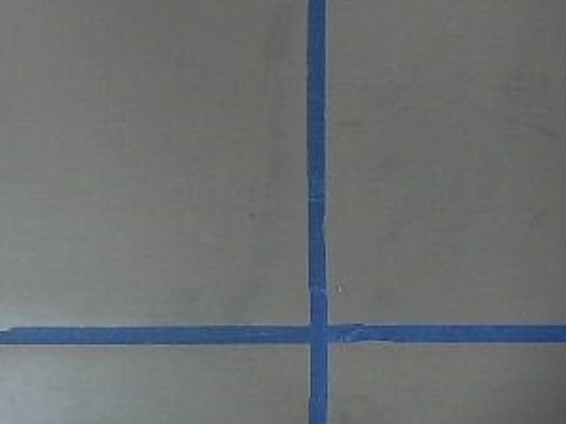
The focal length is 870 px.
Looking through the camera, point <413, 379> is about 500 mm away.
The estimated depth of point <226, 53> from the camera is 500 mm.
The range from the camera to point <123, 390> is 497 mm.
